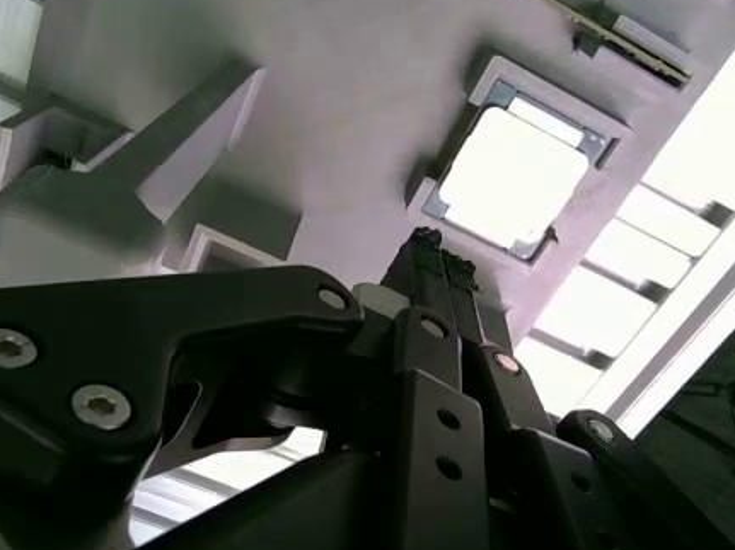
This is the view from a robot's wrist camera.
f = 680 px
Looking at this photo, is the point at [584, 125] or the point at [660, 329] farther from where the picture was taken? The point at [660, 329].
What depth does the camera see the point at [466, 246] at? About 0.274 m.
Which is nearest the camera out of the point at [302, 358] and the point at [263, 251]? The point at [302, 358].
